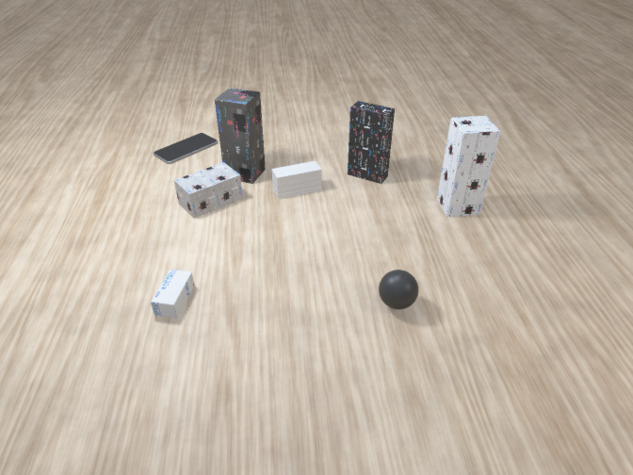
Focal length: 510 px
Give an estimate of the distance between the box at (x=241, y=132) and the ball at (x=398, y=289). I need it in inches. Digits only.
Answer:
20.3
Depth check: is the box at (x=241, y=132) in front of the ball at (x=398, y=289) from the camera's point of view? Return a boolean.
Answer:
false
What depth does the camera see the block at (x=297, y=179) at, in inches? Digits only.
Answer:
44.0
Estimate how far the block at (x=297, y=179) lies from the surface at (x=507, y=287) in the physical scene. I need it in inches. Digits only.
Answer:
19.1
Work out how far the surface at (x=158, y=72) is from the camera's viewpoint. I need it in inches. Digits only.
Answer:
69.1
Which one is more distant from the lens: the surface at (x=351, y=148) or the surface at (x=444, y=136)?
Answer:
surface at (x=444, y=136)
